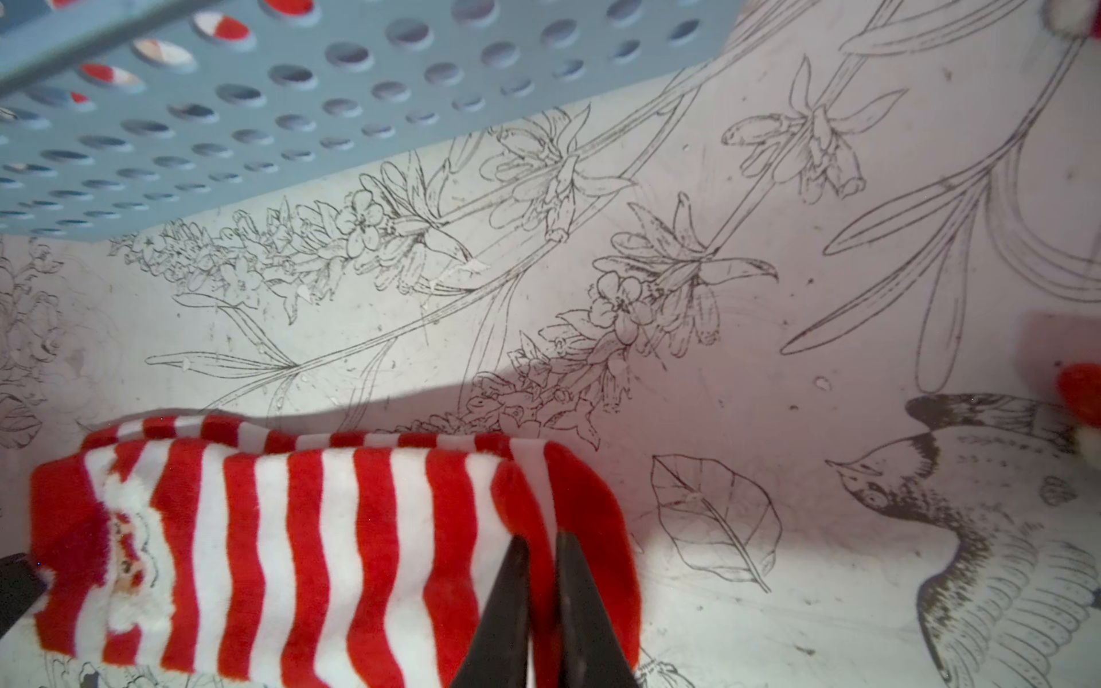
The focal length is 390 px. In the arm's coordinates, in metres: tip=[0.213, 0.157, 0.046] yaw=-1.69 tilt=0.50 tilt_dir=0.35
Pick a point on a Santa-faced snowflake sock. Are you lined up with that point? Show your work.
Santa-faced snowflake sock: pixel (238, 550)
Spot straight below the gripper: (558, 523)
Error right in the picture ≈ -0.129 m
Error up in the picture ≈ -0.030 m
Picture right, in the arm's axes = (cos(yaw), sin(yaw)) = (cos(-1.69), sin(-1.69)) = (-0.119, -0.993)
Picture up, in the arm's axes = (-sin(yaw), cos(yaw)) = (0.993, -0.119)
Move = error right × picture right + error up × picture up = -0.129 × (-0.119, -0.993) + (-0.030) × (0.993, -0.119) = (-0.014, 0.132) m
Target = tip + move = (0.213, 0.157) + (-0.014, 0.132) = (0.199, 0.289) m
Length of the move = √((-0.014)² + 0.132²) = 0.133 m
Lined up (within 0.02 m)? 0.133 ≥ 0.02, so no
